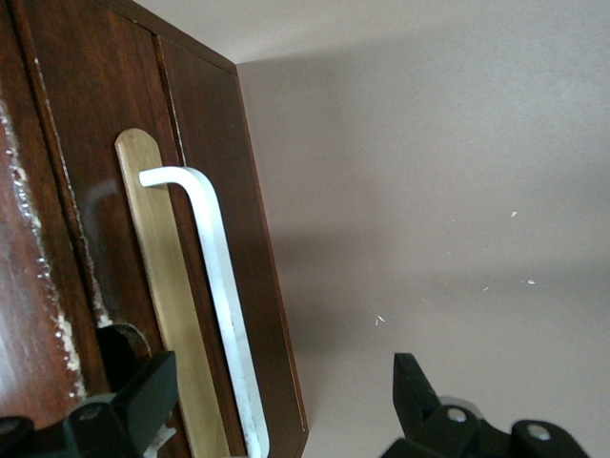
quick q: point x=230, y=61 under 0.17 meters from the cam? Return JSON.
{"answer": false}
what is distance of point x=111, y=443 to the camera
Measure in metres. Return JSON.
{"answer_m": 0.086}
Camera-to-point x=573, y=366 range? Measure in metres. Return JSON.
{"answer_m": 0.288}
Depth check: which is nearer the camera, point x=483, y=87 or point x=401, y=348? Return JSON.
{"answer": "point x=483, y=87"}
